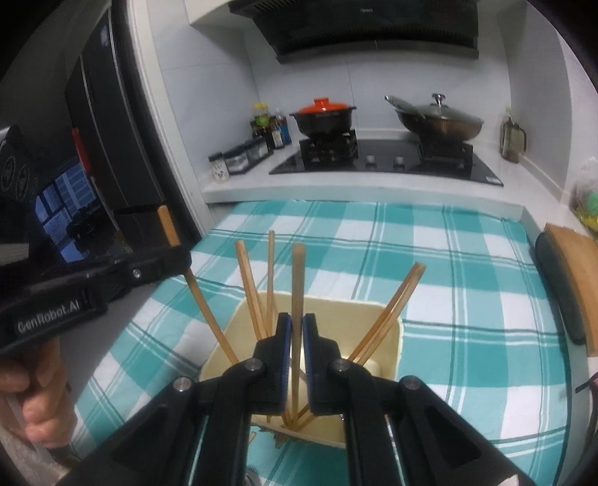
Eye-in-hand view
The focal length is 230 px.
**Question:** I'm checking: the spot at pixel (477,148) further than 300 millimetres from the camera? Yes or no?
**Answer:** Yes

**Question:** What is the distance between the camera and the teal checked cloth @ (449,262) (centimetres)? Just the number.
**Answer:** 36.4

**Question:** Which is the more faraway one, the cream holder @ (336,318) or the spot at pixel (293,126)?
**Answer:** spot at pixel (293,126)

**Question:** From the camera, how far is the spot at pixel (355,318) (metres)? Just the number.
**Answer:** 0.216

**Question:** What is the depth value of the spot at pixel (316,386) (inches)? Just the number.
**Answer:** 2.8

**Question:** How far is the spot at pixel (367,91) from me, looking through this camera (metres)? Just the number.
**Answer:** 0.793

